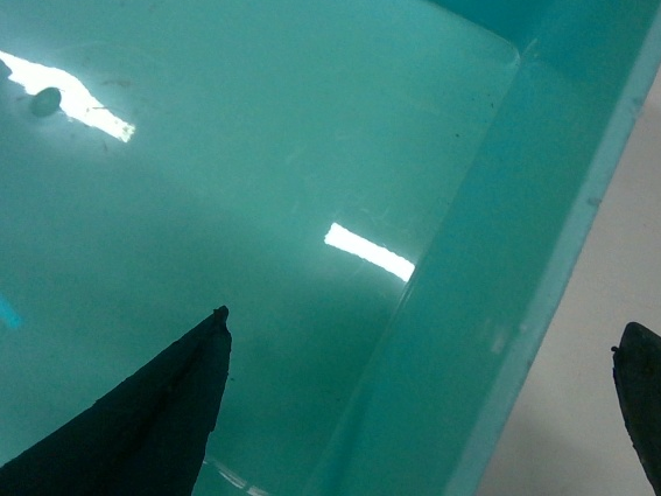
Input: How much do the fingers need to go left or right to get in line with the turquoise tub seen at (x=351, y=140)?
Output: 2.1 cm left
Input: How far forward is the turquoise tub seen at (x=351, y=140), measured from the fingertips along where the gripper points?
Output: 9.0 cm
